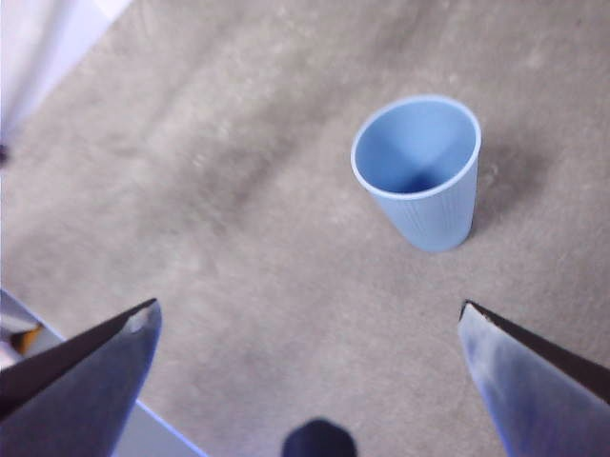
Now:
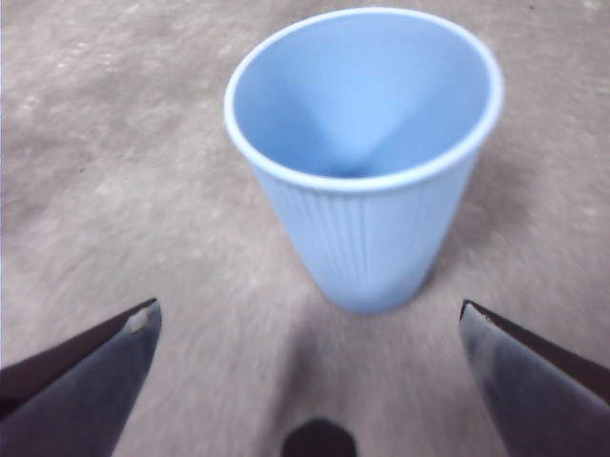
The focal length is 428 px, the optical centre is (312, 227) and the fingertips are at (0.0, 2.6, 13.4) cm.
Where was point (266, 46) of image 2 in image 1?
[368, 126]
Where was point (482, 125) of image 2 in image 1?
[473, 156]
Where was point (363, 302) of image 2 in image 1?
[430, 246]
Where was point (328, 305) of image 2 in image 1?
[411, 247]
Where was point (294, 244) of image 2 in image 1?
[387, 216]
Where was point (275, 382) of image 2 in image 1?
[381, 287]
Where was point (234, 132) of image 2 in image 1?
[356, 172]
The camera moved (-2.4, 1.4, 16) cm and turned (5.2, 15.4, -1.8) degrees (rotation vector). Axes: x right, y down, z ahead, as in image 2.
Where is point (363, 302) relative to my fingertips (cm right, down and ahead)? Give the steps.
Match in image 1: (430, 246)
Lens distortion: small
Without the rotation = (430, 246) rotated by (-5.2, -15.4, 1.8) degrees = (311, 286)
Parallax in x = 311 - 363 = -52 px
Pixels from centre = 311 - 312 = -1 px
Depth = (focal length * move right - pixels from centre * move ahead) / parallax = (428 * (-2.4) - (-1) * 16) / (-52) = (-1027.2 - (-16)) / (-52) = -1011.2 / (-52) = 19.4 cm
Right of the camera = (x - centre x) * depth / focal length = (363 - 312) * 19.4 / 428 = 2.3 cm
Down from the camera = (y - centre y) * depth / focal length = (302 - 227) * 19.4 / 428 = 3.4 cm
Offset = (right, down, depth) - fingertips = (2.3, 3.4, 19.4) - (0.0, 2.6, 13.4) = (2.3, 0.8, 6.0) cm
Between the fingers? no
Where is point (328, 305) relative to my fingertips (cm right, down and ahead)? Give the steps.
Match in image 1: (411, 247)
Lens distortion: small
Without the rotation = (411, 247) rotated by (-5.2, -15.4, 1.8) degrees = (293, 287)
Parallax in x = 293 - 328 = -35 px
Pixels from centre = 293 - 312 = -19 px
Depth = (focal length * move right - pixels from centre * move ahead) / parallax = (428 * (-2.4) - (-19) * 16) / (-35) = (-1027.2 - (-304)) / (-35) = -723.2 / (-35) = 20.7 cm
Right of the camera = (x - centre x) * depth / focal length = (328 - 312) * 20.7 / 428 = 0.8 cm
Down from the camera = (y - centre y) * depth / focal length = (305 - 227) * 20.7 / 428 = 3.8 cm
Offset = (right, down, depth) - fingertips = (0.8, 3.8, 20.7) - (0.0, 2.6, 13.4) = (0.8, 1.2, 7.3) cm
Between the fingers? no
